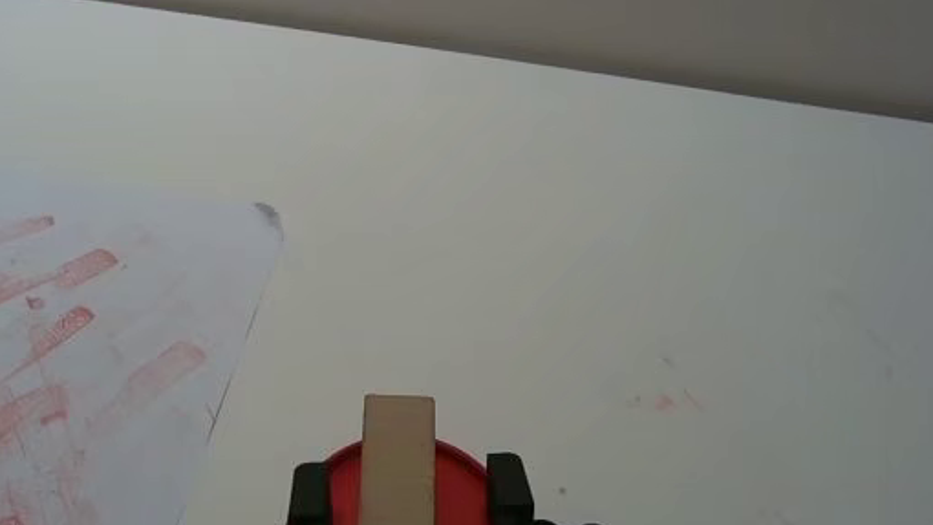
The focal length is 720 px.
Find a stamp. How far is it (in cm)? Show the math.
Location: (396, 498)
Edge pixels: (361, 503), (434, 503)
Span in pixels = 434 - 361 = 73 px
True span ≈ 1.6 cm
Distance = focal length · true span / span in pixels = 720 · 1.6 / 73 = 15.8 cm
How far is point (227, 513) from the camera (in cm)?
19.9
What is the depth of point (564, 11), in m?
0.352
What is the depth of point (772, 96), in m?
0.366
